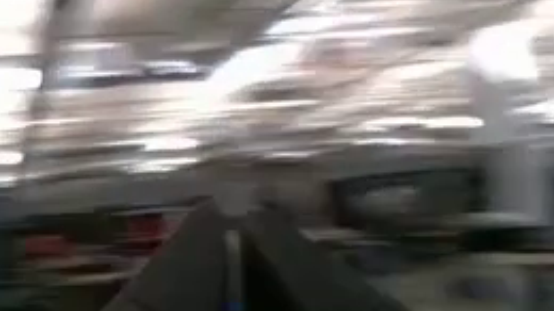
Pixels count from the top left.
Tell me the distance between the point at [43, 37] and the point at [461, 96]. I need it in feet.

7.8 feet

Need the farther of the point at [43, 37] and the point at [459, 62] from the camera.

the point at [459, 62]

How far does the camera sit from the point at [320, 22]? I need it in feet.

12.9 feet

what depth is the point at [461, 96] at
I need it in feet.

13.7 feet

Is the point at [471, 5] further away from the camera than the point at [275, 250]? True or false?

true

